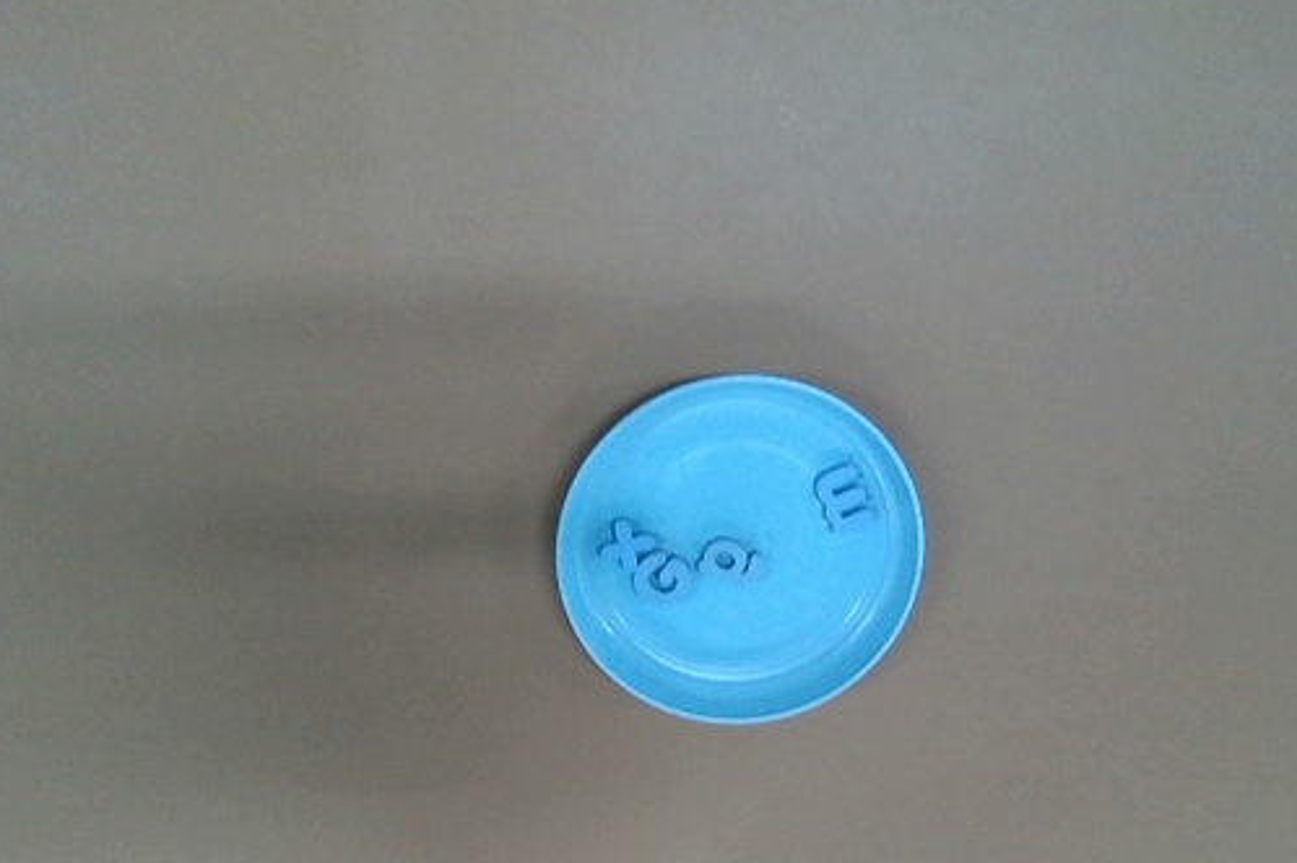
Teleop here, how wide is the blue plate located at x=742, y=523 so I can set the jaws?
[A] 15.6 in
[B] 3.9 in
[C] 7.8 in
[C]

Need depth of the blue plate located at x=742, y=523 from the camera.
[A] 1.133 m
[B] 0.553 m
[B]

